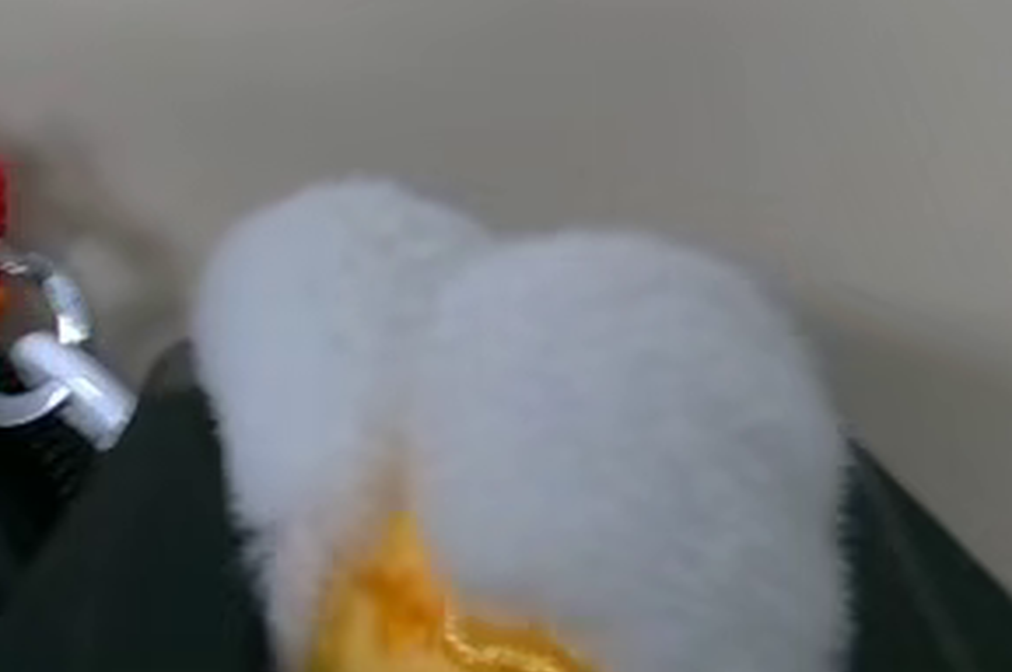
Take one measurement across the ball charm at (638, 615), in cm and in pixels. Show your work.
Actual size ≈ 2.7 cm
Edges: (269, 640), (849, 601)
Size in the image = √((849 - 269)² + (640 - 601)²) = 581 px
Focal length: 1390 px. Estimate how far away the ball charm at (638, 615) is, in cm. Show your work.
Distance from the camera = focal length × actual size / size in the image = 1390 × 2.7 / 581 = 6.5 cm
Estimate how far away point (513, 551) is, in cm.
6.3
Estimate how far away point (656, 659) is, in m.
0.06
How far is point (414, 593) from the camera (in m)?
0.06
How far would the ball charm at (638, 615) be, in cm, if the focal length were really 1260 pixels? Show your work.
Distance from the camera = focal length × actual size / size in the image = 1260 × 2.7 / 581 = 5.9 cm
